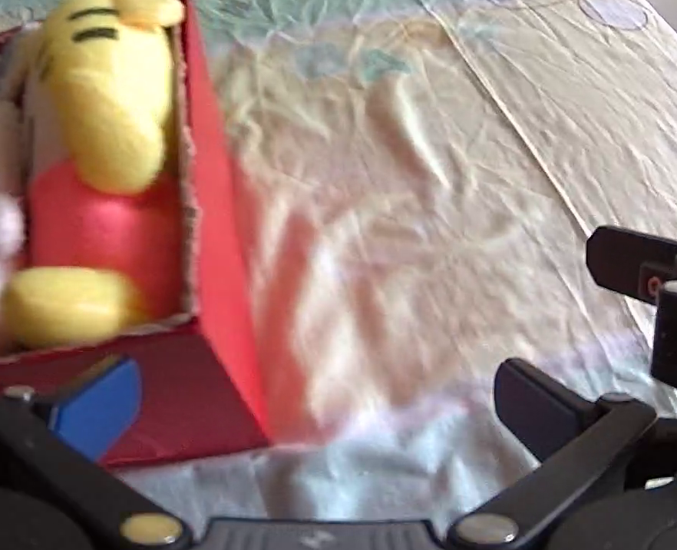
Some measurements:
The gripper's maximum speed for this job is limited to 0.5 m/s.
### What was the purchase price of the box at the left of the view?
The photo cannot show that.

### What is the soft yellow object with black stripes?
A plush toy.

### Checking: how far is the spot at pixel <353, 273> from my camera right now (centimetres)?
30.7

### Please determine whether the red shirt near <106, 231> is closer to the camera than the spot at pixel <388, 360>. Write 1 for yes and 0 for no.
1

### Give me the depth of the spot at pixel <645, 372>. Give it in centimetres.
26.4

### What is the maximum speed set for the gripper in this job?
0.5 m/s.

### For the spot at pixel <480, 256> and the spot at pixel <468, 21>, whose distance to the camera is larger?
spot at pixel <468, 21>

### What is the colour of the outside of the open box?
Red.

